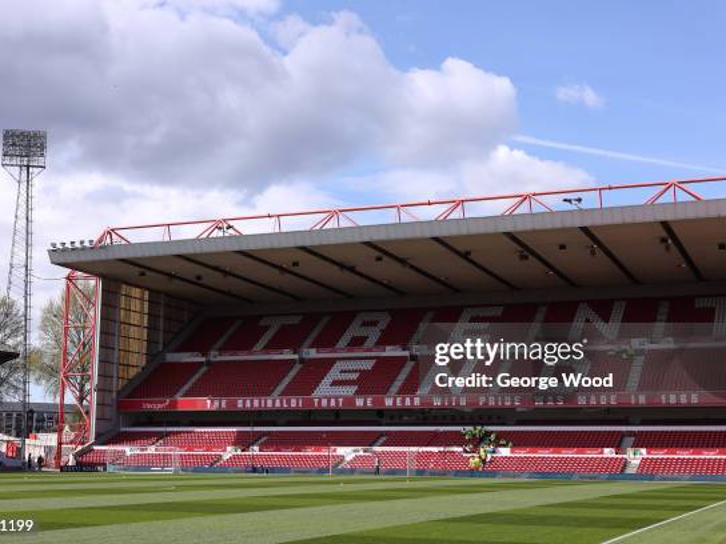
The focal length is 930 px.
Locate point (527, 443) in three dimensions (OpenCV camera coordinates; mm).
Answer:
(8941, 9307, 50707)

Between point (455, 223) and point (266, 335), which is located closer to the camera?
point (455, 223)

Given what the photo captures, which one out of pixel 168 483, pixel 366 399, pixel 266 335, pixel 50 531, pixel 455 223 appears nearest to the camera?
pixel 50 531

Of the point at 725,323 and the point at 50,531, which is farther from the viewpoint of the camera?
the point at 725,323

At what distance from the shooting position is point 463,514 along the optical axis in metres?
19.0

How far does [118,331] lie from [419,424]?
20.5 metres

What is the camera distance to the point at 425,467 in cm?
4926

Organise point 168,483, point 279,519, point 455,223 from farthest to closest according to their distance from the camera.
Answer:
point 455,223 → point 168,483 → point 279,519

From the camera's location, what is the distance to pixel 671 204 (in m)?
42.7

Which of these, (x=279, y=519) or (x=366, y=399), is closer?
(x=279, y=519)

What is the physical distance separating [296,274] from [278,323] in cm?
964

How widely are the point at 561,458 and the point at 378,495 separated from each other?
24.1 meters

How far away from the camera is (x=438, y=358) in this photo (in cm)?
5722

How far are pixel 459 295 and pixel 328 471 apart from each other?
59.3 ft

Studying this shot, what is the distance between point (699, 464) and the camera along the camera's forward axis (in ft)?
148

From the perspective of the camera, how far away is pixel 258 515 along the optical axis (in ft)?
58.8

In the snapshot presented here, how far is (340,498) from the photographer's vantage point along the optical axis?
2485cm

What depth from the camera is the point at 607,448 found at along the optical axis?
4806 cm

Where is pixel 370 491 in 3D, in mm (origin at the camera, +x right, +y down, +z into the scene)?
(223, 6690, 28384)

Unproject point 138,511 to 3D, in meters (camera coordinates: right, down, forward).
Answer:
(-4.47, 4.76, 18.44)

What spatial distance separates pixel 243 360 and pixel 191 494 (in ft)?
121

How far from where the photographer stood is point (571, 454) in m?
47.9

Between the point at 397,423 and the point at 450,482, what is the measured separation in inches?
747
